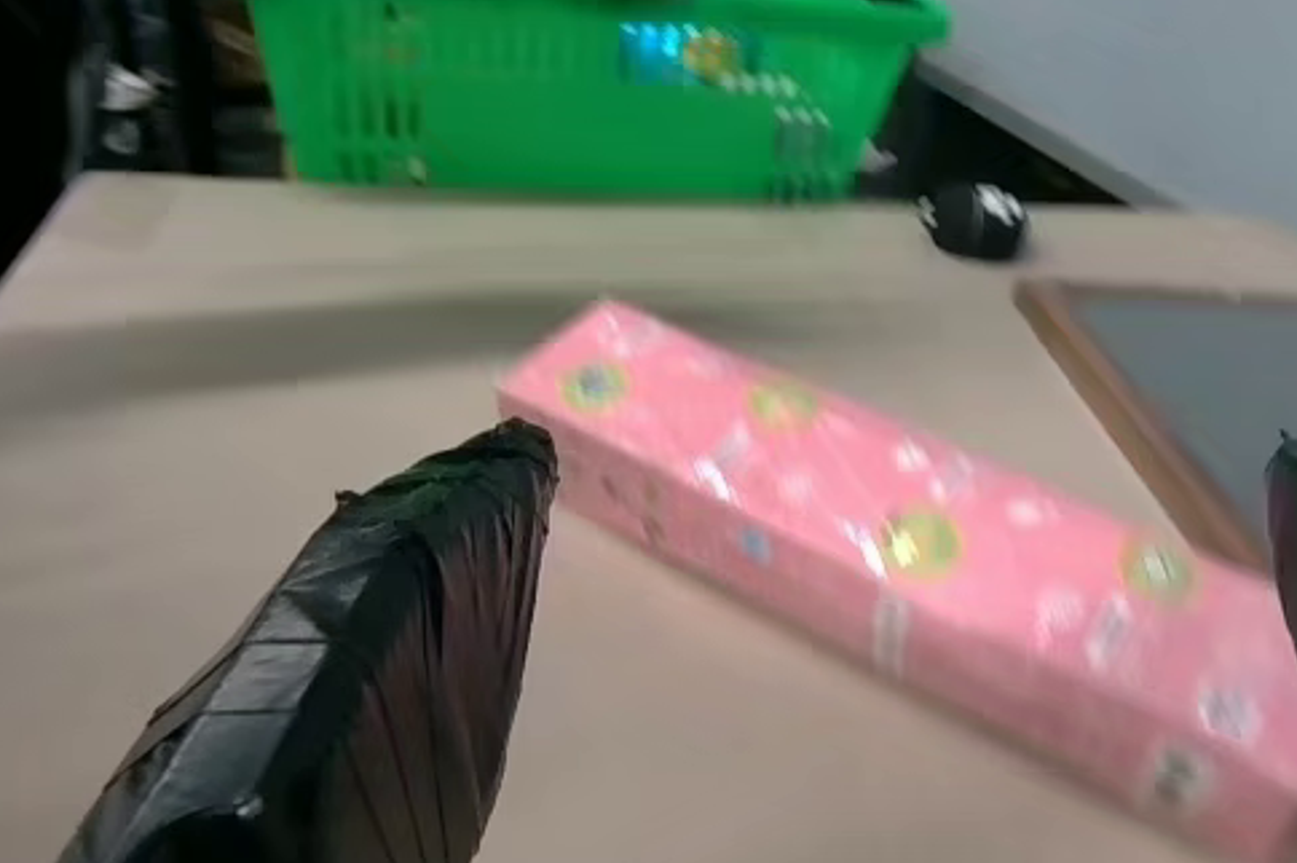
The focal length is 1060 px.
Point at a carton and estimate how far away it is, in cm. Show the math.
Position in the image: (923, 577)
Endpoints: (876, 671), (988, 463)
Size in the image = sqrt((988 - 876)^2 + (671 - 463)^2) = 236 px
True size: about 7.0 cm
Depth = focal length * true size / size in the image = 1060 * 7.0 / 236 = 31.4 cm
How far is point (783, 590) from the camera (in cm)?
31.9
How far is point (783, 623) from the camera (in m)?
0.333
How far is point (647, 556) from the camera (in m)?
0.353
